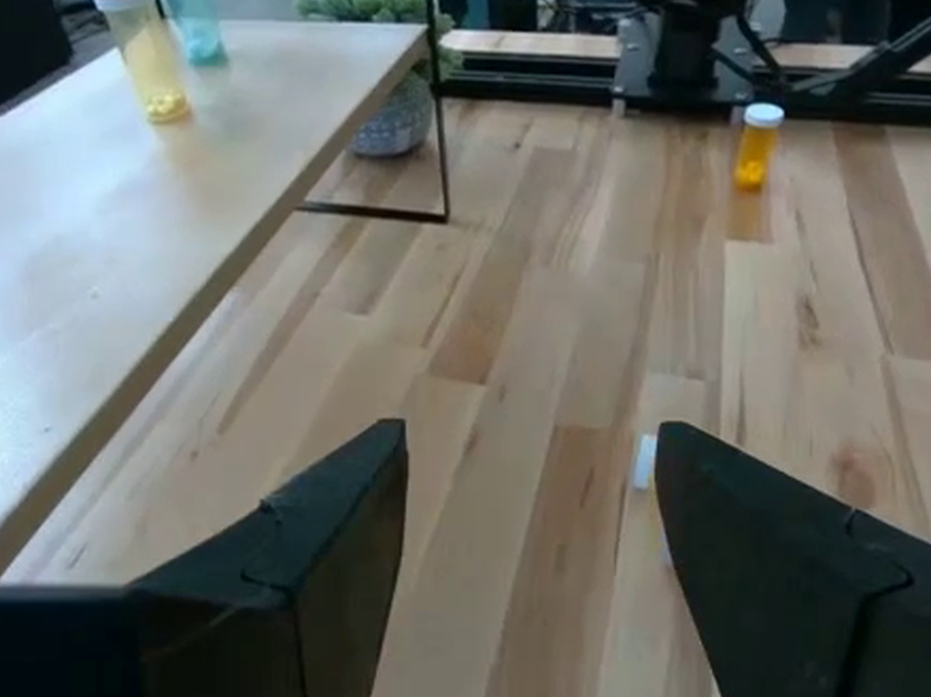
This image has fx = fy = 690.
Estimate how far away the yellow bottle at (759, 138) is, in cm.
52.0
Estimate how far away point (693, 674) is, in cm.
28.1
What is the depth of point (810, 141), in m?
0.59
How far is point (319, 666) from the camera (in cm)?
6.2
